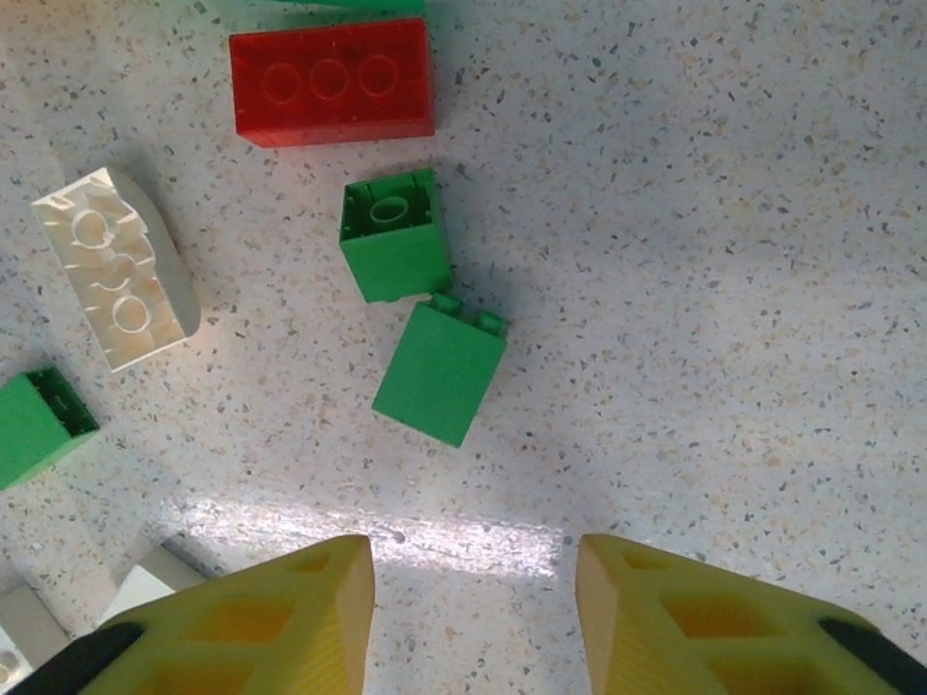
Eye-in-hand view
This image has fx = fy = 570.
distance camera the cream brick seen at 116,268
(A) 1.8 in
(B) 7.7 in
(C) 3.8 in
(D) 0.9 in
B
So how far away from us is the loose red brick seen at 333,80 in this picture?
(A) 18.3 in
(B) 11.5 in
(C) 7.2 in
C
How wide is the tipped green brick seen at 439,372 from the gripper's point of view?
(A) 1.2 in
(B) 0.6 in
A
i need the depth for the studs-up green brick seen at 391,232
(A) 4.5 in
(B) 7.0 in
B
